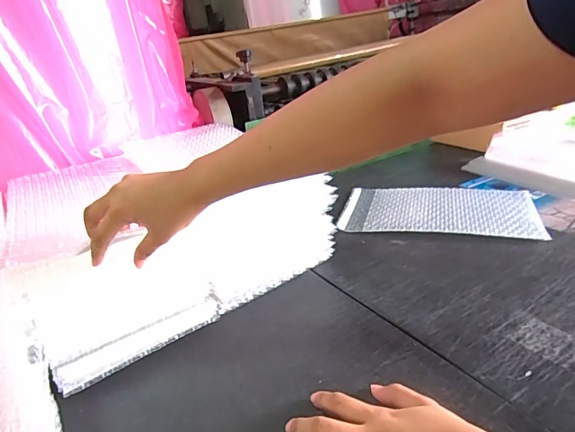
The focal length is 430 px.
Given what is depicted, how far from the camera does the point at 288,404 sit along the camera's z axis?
40.7 centimetres

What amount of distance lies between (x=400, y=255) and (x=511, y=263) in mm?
138

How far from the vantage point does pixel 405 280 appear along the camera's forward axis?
0.569 m

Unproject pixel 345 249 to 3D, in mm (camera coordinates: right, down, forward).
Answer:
(86, 51, 656)

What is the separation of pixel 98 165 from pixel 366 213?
1.479ft

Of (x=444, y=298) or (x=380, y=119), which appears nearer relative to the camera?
(x=380, y=119)

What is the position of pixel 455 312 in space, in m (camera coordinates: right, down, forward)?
(0.188, 0.109, 0.501)

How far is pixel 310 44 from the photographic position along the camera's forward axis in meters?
1.889

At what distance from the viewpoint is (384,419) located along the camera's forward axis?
13.45 inches

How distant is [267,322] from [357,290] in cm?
12.2

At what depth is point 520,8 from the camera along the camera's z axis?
0.260 metres

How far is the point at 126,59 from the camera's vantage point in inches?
28.62

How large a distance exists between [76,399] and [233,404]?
16.7 centimetres

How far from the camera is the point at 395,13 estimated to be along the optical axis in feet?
6.942

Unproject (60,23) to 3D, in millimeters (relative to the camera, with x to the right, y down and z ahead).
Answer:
(-336, -285, 622)

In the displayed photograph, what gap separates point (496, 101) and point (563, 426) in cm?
26.7

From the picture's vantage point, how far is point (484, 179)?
86.6 centimetres

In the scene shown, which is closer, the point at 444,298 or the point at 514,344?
the point at 514,344

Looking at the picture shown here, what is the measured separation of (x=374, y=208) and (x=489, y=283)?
0.260m

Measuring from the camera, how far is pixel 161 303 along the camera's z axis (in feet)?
1.616

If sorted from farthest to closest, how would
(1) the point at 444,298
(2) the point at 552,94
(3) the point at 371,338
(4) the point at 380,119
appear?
1. (1) the point at 444,298
2. (3) the point at 371,338
3. (4) the point at 380,119
4. (2) the point at 552,94

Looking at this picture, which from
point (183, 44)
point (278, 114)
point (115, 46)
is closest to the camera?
point (278, 114)

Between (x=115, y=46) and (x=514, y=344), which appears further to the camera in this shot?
(x=115, y=46)
